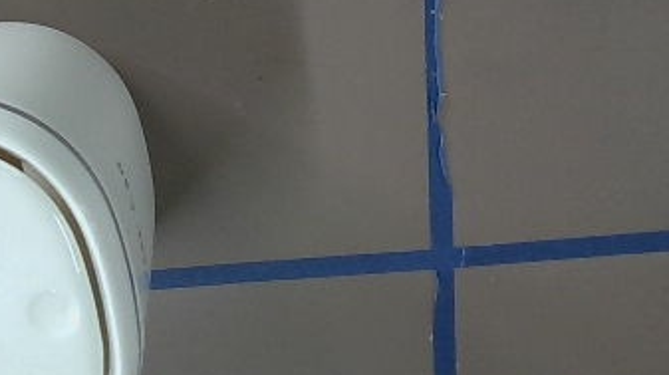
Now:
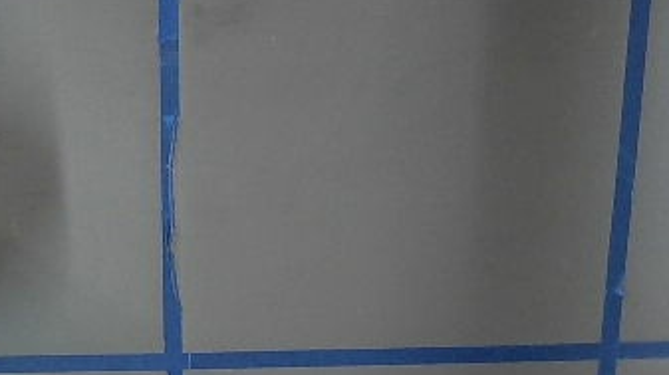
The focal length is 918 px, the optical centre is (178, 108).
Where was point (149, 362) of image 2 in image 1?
[413, 260]
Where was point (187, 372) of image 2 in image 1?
[460, 270]
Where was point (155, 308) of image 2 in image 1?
[420, 193]
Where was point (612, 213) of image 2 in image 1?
out of view
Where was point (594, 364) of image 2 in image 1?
out of view
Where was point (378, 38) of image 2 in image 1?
out of view
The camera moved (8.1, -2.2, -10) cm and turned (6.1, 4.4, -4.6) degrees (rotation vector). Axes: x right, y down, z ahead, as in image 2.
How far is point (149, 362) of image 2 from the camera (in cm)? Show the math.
Match in image 1: (413, 260)
Lens distortion: small
Without the rotation = (413, 260) rotated by (-6.1, -4.4, 4.6) degrees = (327, 375)
Disparity in x = 327 - 149 = 178 px
Pixels from centre = 327 - 178 = 149 px
Depth = (focal length * move right - pixels from centre * move ahead) / disparity = (918 * 8.1 - 149 * (-10)) / 178 = (7435.8 - (-1490)) / 178 = 8925.8 / 178 = 50.1 cm
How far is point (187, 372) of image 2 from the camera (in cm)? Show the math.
Match in image 1: (460, 270)
Lens distortion: small
Without the rotation = (460, 270) rotated by (-6.1, -4.4, 4.6) degrees = (373, 388)
Disparity in x = 373 - 187 = 186 px
Pixels from centre = 373 - 178 = 195 px
Depth = (focal length * move right - pixels from centre * move ahead) / disparity = (918 * 8.1 - 195 * (-10)) / 186 = (7435.8 - (-1950)) / 186 = 9385.8 / 186 = 50.5 cm
